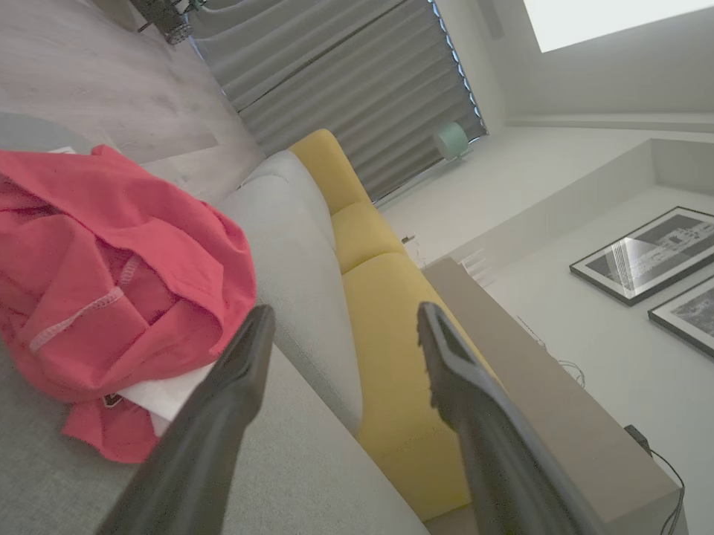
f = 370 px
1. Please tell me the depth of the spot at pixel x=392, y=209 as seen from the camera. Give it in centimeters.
About 315 cm from the camera.
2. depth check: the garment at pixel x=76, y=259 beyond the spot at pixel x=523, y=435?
Yes.
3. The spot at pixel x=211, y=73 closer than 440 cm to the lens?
Yes.
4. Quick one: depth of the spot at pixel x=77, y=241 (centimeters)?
20 cm, roughly.
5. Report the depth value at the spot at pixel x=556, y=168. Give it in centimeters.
Maybe 231 cm.
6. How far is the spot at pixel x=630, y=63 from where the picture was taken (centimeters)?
The depth is 220 cm.
